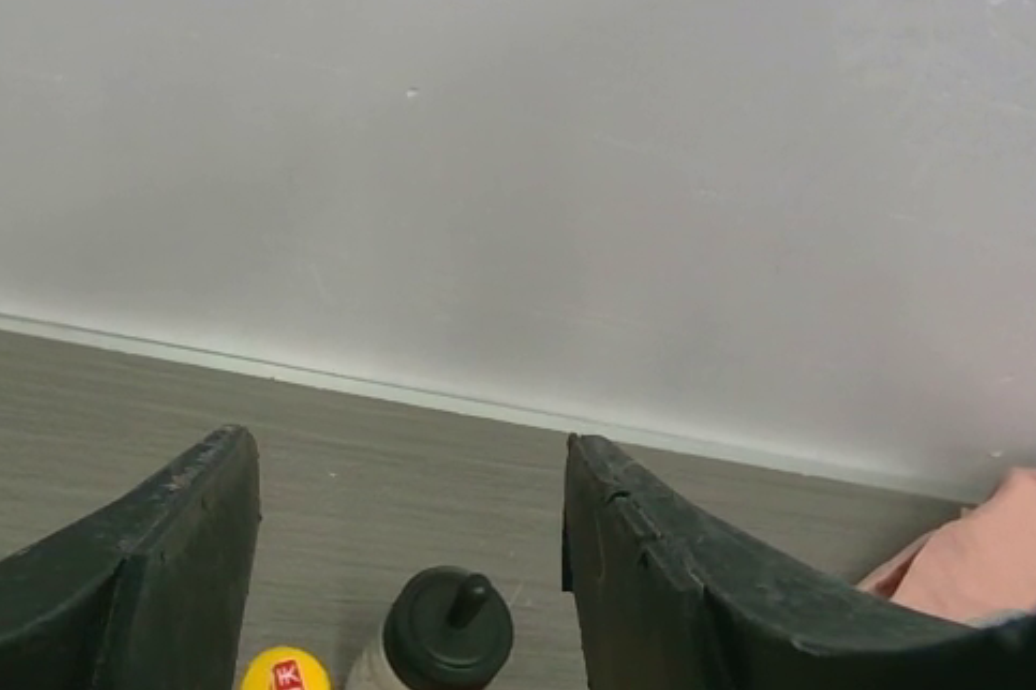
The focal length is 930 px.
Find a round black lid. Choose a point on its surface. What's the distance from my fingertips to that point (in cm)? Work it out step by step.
Where the fingertips would meet: at (408, 451), depth ≈ 14.9 cm
Round black lid: at (447, 635), depth ≈ 44.4 cm
Ahead = object depth - fingertip depth = 44.4 - 14.9 = 29.5 cm
Right of the fingertips ≈ 1.4 cm
Down from the fingertips ≈ 12.4 cm
Distance = √(ahead² + right² + down²) = √(29.5² + 1.4² + 12.4²) = 32.0 cm
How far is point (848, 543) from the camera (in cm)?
71.4
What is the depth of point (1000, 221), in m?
0.596
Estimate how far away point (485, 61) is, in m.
0.509
